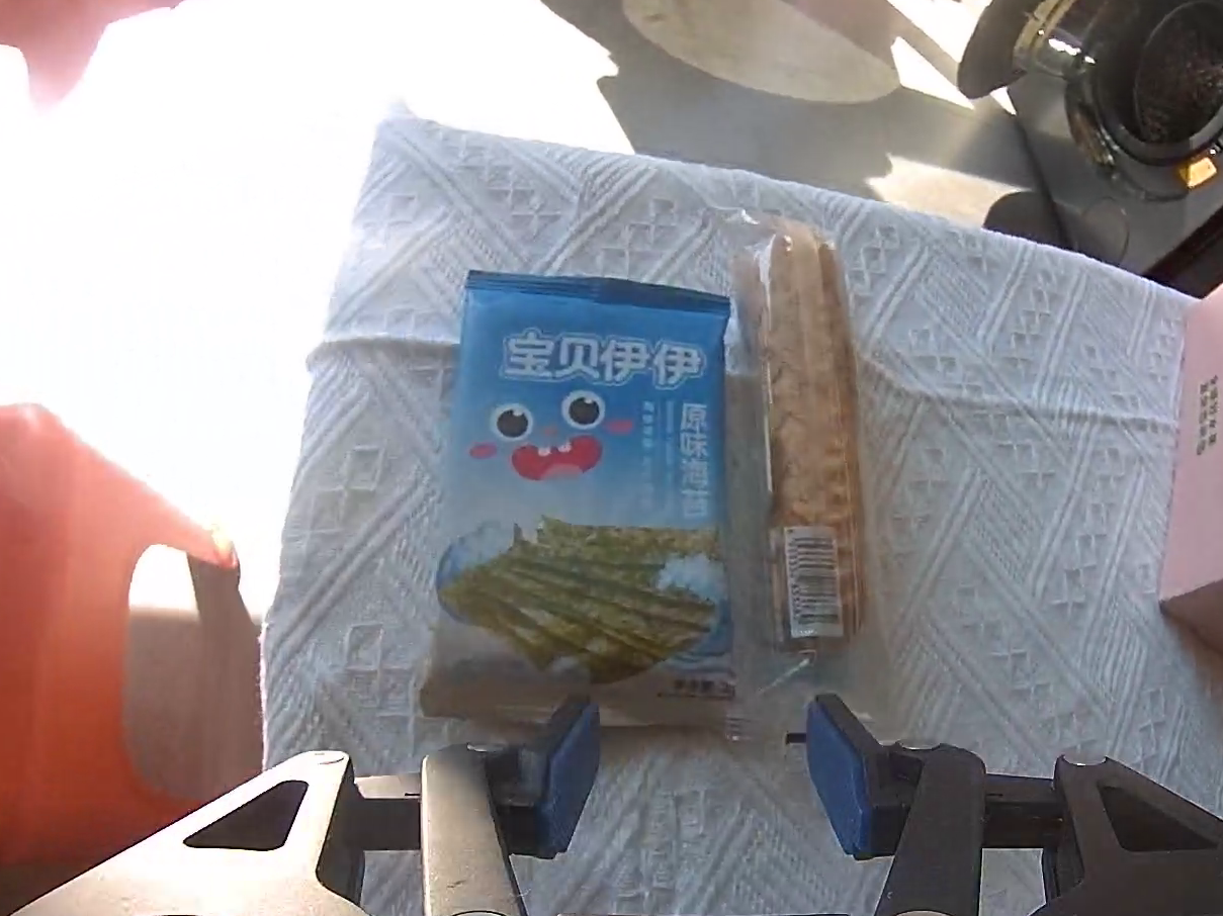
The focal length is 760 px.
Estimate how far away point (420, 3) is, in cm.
99.7
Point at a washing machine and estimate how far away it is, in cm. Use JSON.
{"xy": [1194, 14], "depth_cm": 80.2}
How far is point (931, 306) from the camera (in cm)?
29.8
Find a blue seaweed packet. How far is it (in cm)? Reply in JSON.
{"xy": [582, 566], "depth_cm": 20.6}
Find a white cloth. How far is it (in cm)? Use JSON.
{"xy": [1020, 370], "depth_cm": 30.0}
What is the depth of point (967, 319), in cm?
30.2
